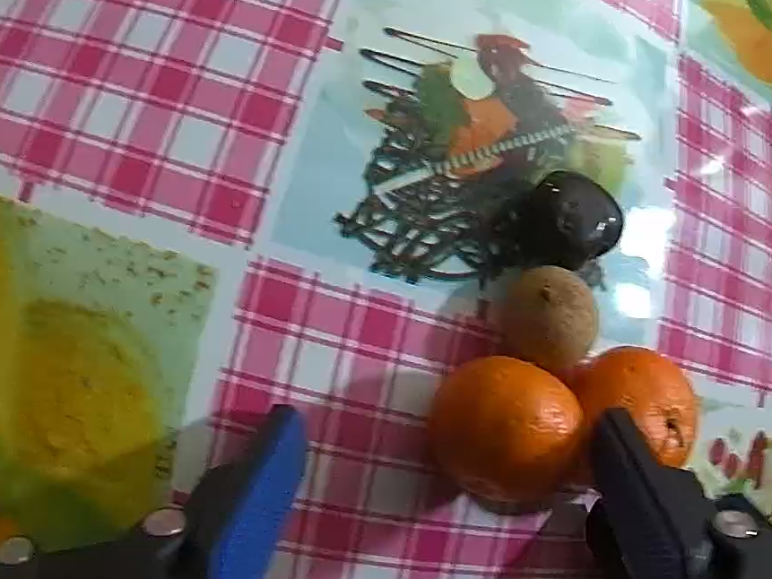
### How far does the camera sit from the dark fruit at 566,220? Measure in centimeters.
13.9 cm

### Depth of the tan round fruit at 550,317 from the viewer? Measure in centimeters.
13.1 cm

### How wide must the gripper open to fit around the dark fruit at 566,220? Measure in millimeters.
27 mm

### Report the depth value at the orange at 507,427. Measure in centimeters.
10.9 cm

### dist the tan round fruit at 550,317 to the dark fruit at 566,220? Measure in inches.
1.0 in

